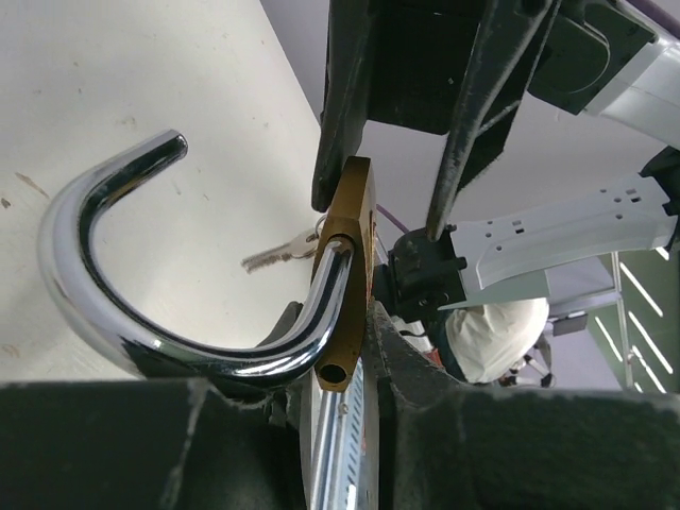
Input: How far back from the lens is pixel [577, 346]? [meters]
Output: 3.042 meters
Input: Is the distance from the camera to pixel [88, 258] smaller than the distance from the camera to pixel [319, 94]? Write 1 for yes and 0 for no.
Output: 1
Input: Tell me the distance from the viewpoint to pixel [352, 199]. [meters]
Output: 0.123 meters
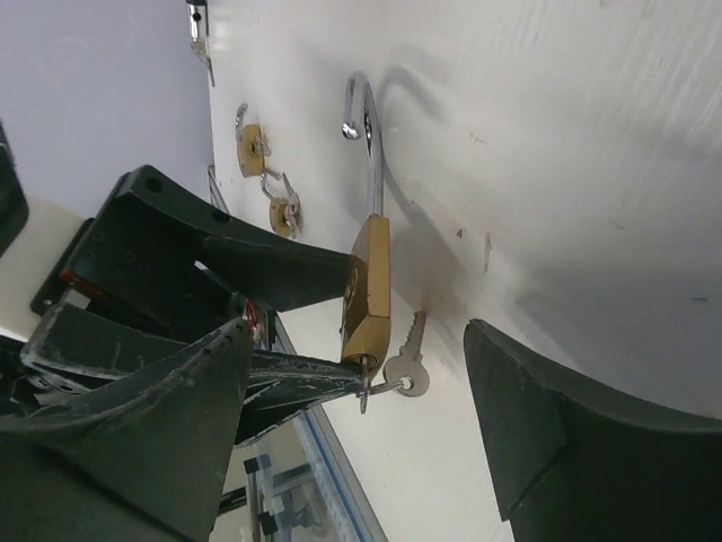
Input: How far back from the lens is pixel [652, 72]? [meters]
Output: 0.099 meters
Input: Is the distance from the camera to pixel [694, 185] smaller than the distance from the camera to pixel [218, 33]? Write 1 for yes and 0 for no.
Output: 1
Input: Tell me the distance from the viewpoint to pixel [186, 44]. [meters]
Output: 0.662 meters
